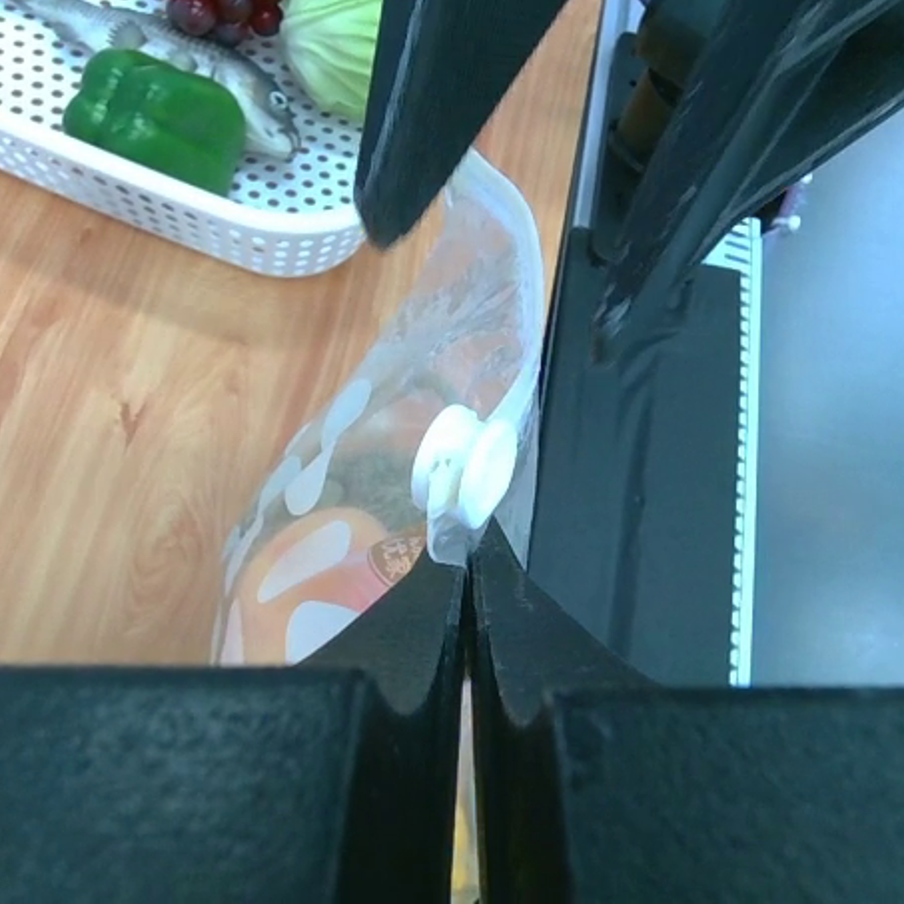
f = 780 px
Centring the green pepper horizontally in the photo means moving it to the right.
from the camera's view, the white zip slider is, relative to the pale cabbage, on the right.
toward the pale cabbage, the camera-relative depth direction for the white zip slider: farther
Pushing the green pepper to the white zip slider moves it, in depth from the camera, closer
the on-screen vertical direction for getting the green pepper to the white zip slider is down
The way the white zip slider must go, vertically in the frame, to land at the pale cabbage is up.
